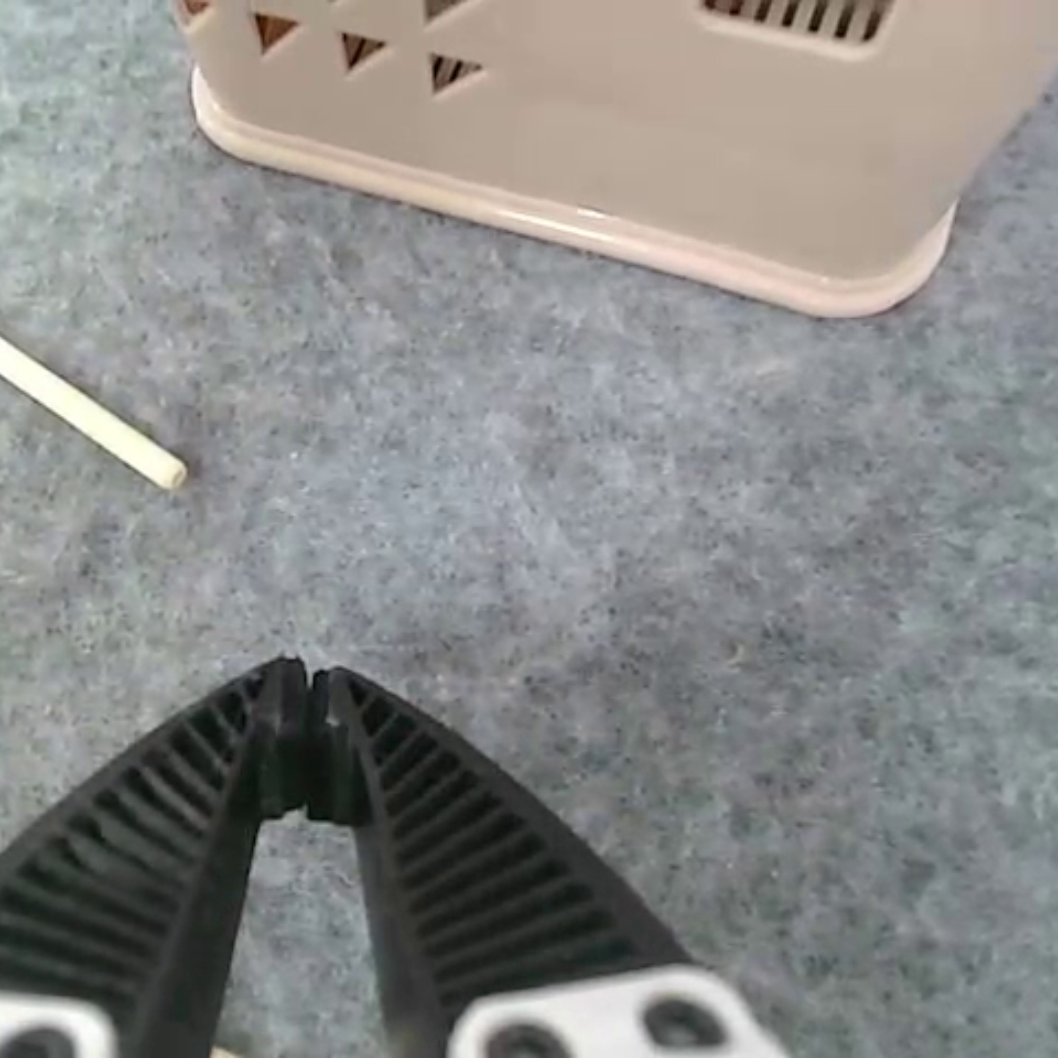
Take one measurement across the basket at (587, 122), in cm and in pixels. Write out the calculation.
Real span ≈ 12.8 cm
Opposite edges: (243, 158), (984, 158)
Span in the image = 984 - 243 = 741 px
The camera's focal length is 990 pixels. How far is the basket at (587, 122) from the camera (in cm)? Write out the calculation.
Depth = focal length × real span / span in the image = 990 × 12.8 / 741 = 17.1 cm
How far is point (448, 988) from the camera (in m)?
0.076
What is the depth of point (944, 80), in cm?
13.0
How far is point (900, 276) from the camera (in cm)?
17.3
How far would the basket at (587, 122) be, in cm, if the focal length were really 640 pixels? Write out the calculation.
Depth = focal length × real span / span in the image = 640 × 12.8 / 741 = 11.1 cm
